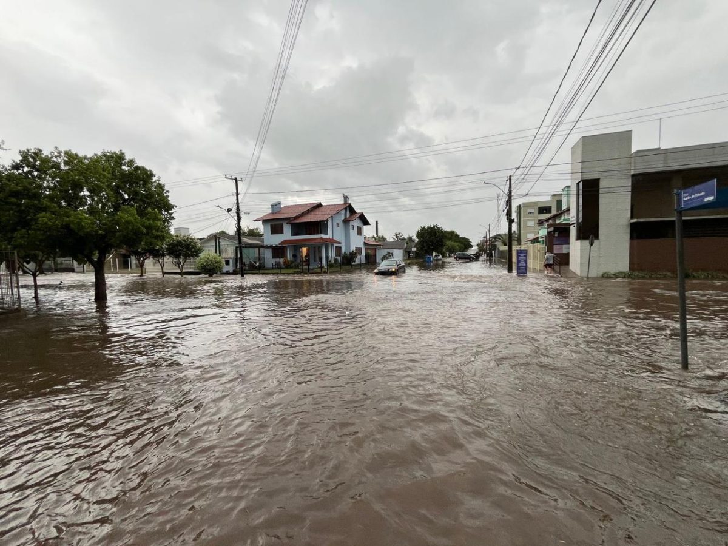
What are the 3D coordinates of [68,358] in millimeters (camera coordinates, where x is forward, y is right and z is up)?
(6938, -6115, -1779)

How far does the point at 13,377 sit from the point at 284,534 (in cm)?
667

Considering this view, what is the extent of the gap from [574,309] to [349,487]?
35.2 ft

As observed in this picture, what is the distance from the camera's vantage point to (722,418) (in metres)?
3.87

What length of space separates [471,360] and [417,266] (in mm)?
42310

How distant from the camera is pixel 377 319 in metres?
10.1

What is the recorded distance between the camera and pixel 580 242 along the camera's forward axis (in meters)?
23.7

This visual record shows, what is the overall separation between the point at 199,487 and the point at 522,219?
275ft

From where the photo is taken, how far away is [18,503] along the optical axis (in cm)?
280

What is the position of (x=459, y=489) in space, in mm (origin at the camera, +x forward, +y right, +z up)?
(2828, 807, -1832)

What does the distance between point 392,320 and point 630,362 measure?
218 inches

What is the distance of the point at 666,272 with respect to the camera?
2195 centimetres

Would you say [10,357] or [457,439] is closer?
[457,439]

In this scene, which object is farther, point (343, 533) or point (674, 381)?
point (674, 381)

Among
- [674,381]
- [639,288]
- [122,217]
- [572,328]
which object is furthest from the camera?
[639,288]

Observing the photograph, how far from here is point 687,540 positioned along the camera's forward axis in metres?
2.24

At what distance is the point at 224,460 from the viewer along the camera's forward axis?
3.34 meters

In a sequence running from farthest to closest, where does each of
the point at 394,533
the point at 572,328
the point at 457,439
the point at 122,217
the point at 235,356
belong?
the point at 122,217 > the point at 572,328 > the point at 235,356 > the point at 457,439 > the point at 394,533

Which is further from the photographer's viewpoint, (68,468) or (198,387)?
(198,387)

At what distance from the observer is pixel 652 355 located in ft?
20.2

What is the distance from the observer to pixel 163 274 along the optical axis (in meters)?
35.3

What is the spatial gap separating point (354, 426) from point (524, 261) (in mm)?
25948

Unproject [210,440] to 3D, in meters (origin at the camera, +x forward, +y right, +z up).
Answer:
(3.71, -1.70, -1.86)
